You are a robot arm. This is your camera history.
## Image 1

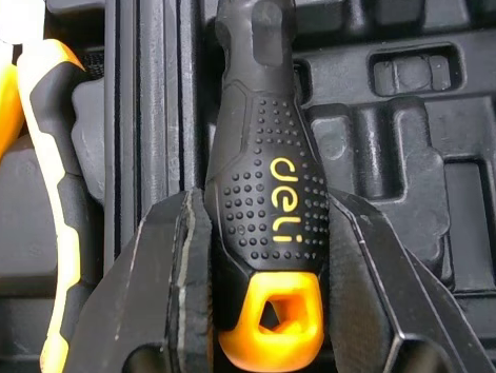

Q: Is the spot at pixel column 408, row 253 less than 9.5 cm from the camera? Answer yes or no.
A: yes
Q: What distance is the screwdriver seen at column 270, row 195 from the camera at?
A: 8.1 cm
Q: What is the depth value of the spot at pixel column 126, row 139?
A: 10.8 cm
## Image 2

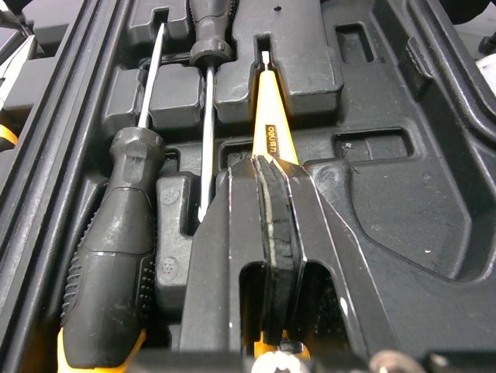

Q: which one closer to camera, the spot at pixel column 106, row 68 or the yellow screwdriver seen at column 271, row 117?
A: the yellow screwdriver seen at column 271, row 117
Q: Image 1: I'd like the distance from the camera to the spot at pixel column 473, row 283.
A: 10.6 cm
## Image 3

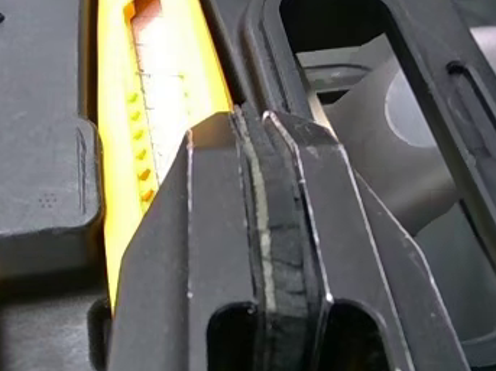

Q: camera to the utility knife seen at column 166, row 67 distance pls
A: 11.2 cm
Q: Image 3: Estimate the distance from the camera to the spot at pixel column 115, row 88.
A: 11.2 cm
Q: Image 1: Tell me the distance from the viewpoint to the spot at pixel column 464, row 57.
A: 11.4 cm
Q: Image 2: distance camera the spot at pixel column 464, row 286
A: 8.4 cm
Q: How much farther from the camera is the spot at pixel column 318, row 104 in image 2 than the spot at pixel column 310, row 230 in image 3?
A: 5.7 cm
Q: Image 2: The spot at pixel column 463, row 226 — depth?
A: 9.9 cm
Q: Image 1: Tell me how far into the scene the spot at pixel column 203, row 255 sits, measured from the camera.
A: 6.9 cm
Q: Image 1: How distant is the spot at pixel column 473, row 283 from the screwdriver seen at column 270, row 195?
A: 6.3 cm
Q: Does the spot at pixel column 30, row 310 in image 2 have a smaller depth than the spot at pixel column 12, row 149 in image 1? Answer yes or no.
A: yes
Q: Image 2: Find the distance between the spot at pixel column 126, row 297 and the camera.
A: 8.5 cm
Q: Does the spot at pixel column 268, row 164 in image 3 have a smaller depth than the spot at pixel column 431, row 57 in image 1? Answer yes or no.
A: yes
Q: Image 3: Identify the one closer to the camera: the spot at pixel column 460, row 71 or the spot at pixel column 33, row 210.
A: the spot at pixel column 33, row 210
